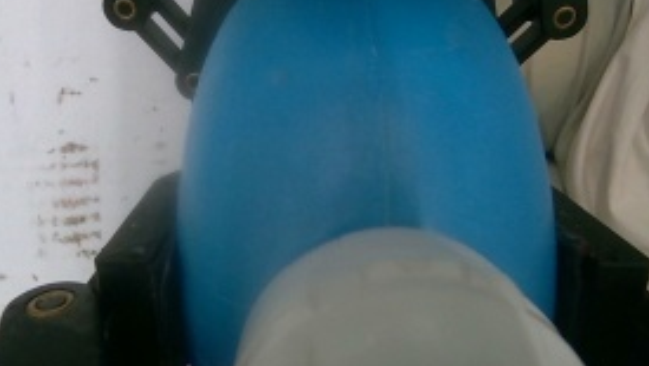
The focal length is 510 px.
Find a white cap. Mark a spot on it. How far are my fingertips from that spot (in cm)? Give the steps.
Where the fingertips would meet: at (343, 200), depth ≈ 11.2 cm
White cap: at (402, 357), depth ≈ 5.3 cm
Ahead = object depth − fingertip depth = 5.3 − 11.2 = -5.9 cm
Right of the fingertips ≈ 0.0 cm
Down from the fingertips ≈ 1.3 cm
Straight-line distance = √(ahead² + right² + down²) = √((-5.9)² + 0.0² + 1.3²) = 6.0 cm
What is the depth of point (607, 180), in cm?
39.3
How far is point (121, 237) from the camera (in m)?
0.080
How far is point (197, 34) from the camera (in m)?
0.107
